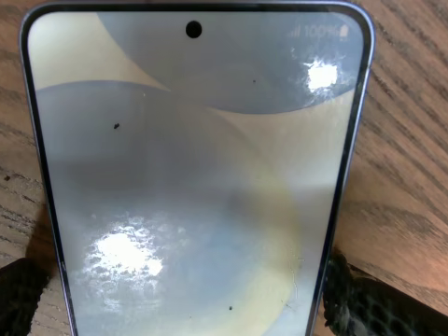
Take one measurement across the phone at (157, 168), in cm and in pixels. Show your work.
Real span ≈ 8.2 cm
Endpoints: (41, 168), (347, 168)
Span in the image = 347 - 41 = 306 px
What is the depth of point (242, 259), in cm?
8.9
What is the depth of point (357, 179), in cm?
8.6
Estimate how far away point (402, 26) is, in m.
0.072
